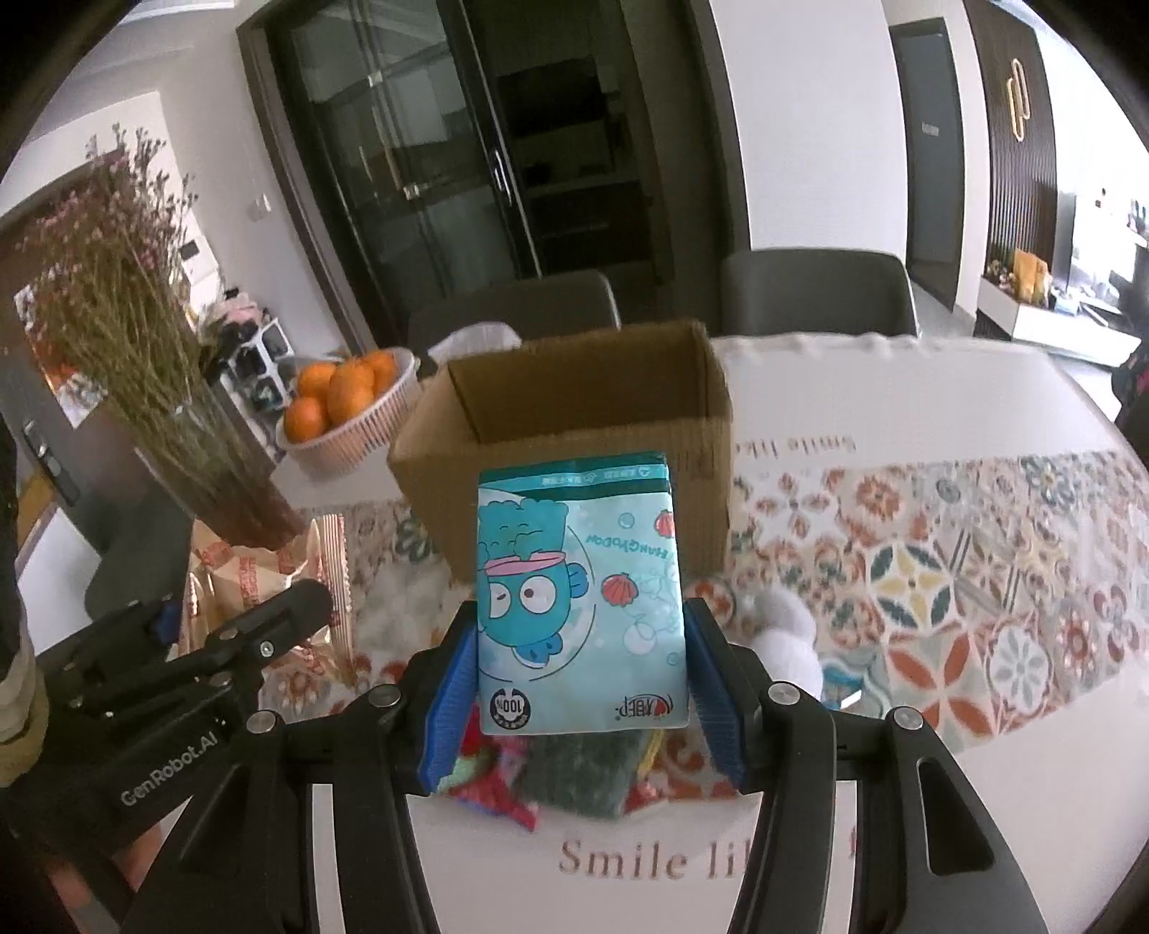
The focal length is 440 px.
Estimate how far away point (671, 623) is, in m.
0.098
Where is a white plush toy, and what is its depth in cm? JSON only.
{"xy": [787, 633], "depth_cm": 25.3}
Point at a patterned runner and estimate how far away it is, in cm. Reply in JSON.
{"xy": [934, 575], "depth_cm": 28.5}
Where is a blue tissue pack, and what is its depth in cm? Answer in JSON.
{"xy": [582, 604], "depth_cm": 10.1}
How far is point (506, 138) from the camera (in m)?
1.105
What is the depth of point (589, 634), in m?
0.099
